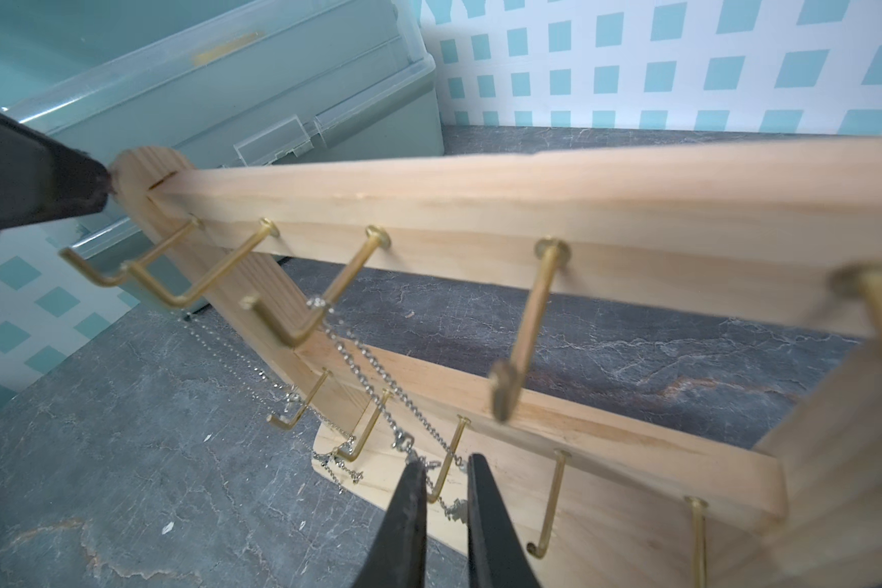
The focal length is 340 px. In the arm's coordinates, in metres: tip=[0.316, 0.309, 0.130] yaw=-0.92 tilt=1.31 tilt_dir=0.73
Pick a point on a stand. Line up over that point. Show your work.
Stand: at (544, 195)
Going straight down, the gripper lands at: (508, 583)
Offset right in the image ≈ 0.036 m
Offset up in the image ≈ 0.018 m
Image right, in the arm's axes = (cos(yaw), sin(yaw)) = (cos(-0.92), sin(-0.92)) = (0.606, -0.796)
Image up, in the arm's axes = (-sin(yaw), cos(yaw)) = (0.796, 0.606)
Move = offset right * image right + offset up * image up = 0.036 * (0.606, -0.796) + 0.018 * (0.796, 0.606) = (0.036, -0.018) m
Goal = tip + move = (0.316, 0.309) + (0.036, -0.018) = (0.352, 0.291) m
Distance to move = sqrt(0.036^2 + (-0.018)^2) = 0.040 m
Lined up before moving (within 0.02 m)? 0.040 >= 0.02, so no
